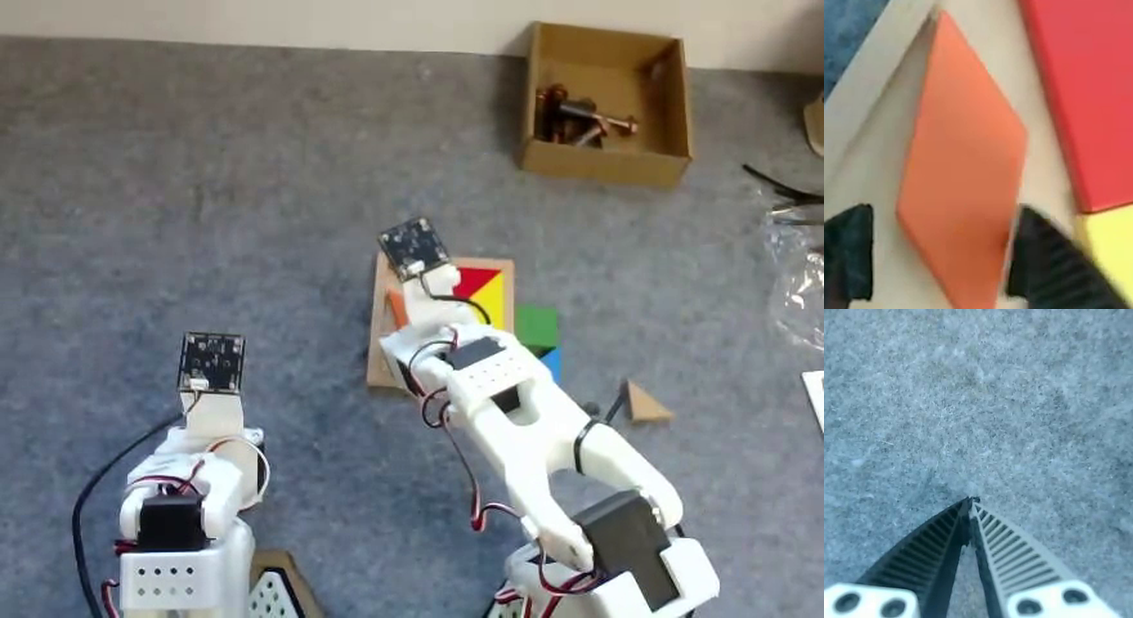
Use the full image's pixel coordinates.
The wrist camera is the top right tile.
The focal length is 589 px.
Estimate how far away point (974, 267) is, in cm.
12.6
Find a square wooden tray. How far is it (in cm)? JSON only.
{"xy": [852, 107], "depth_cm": 13.4}
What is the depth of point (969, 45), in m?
0.14
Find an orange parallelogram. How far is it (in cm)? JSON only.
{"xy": [964, 180], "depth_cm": 12.9}
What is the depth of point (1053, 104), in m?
0.14
